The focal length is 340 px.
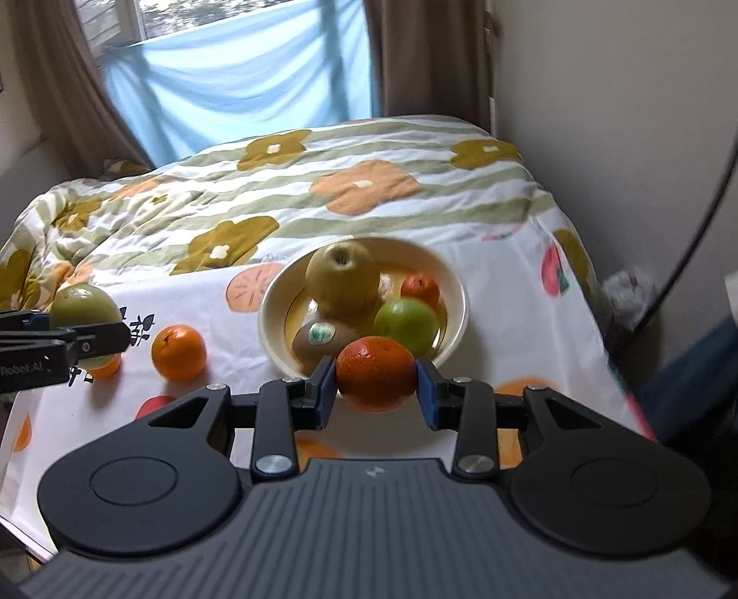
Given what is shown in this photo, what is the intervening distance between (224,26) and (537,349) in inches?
66.10

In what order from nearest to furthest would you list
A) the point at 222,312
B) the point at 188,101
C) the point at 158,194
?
the point at 222,312 → the point at 158,194 → the point at 188,101

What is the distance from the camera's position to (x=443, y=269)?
13.65 inches

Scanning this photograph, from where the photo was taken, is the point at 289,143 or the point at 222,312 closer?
the point at 222,312

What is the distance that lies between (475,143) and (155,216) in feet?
3.533

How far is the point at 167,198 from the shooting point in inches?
39.34

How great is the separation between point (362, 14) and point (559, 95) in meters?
0.900

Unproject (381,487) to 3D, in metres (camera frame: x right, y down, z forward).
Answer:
(0.001, 0.035, 0.052)

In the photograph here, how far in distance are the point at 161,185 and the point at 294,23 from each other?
90.4 cm

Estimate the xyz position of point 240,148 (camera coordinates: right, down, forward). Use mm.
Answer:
(-518, -529, 1193)

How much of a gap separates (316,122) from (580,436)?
66.68 inches

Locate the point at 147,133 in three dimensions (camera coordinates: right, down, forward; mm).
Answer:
(-1160, -776, 1358)

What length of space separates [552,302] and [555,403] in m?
0.282

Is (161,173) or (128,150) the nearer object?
(161,173)

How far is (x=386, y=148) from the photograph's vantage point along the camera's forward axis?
104.8 centimetres

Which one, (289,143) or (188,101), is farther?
(188,101)

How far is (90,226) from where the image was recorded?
92.2cm

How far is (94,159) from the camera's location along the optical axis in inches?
50.56

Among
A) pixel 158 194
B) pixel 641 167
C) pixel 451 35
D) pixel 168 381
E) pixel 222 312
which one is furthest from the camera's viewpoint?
pixel 451 35

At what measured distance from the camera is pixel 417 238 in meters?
0.714

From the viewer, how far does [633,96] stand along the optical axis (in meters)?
0.532

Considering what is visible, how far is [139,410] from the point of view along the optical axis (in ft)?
0.928

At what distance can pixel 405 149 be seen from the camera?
40.69 inches
